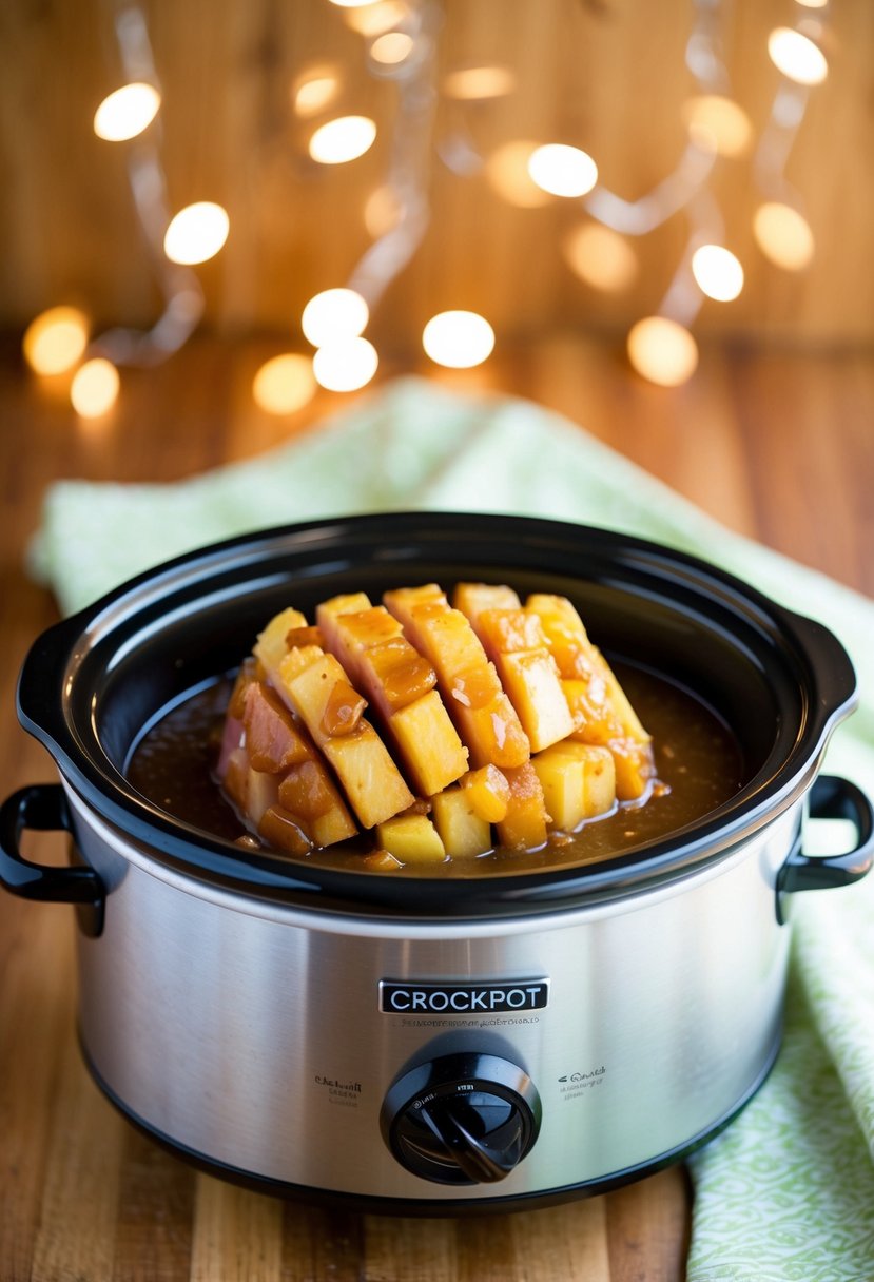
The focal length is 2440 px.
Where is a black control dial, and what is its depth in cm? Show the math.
Location: (462, 1118)
Edge pixels: (382, 1128), (540, 1109)
Apparent size = √((540 − 382)² + (1128 − 1109)²) = 159 px
Physical size ≈ 6.0 cm
Distance = focal length × physical size ÷ apparent size = 2440 × 6.0 ÷ 159 = 92.1 cm
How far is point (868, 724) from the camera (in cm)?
126.7
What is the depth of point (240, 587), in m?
1.09
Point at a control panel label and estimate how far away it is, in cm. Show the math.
Location: (463, 997)
Edge pixels: (380, 998), (548, 995)
Apparent size = √((548 − 380)² + (998 − 995)²) = 168 px
Physical size ≈ 6.3 cm
Distance = focal length × physical size ÷ apparent size = 2440 × 6.3 ÷ 168 = 91.5 cm
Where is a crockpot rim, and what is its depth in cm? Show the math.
Location: (427, 889)
Edge pixels: (23, 722), (818, 754)
Apparent size = √((818 − 23)² + (754 − 722)²) = 796 px
Physical size ≈ 29.2 cm
Distance = focal length × physical size ÷ apparent size = 2440 × 29.2 ÷ 796 = 89.5 cm
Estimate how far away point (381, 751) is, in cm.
94.6
